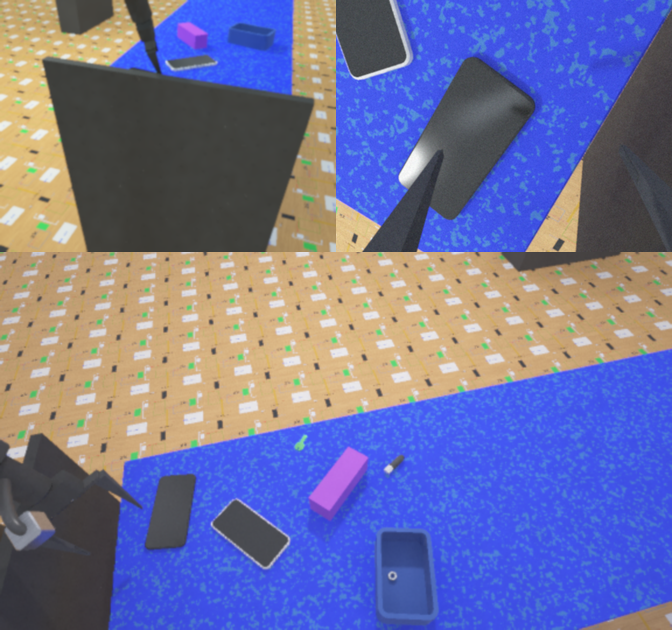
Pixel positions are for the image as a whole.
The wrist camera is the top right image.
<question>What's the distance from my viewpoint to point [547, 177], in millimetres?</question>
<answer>252 mm</answer>
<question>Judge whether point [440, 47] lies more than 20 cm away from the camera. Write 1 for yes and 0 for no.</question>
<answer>1</answer>
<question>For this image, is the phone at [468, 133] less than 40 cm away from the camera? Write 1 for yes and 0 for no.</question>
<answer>1</answer>
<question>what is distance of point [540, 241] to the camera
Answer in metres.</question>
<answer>0.969 m</answer>
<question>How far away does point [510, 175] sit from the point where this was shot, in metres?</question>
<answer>0.261 m</answer>
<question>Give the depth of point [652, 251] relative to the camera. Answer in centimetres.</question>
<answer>23.5 cm</answer>
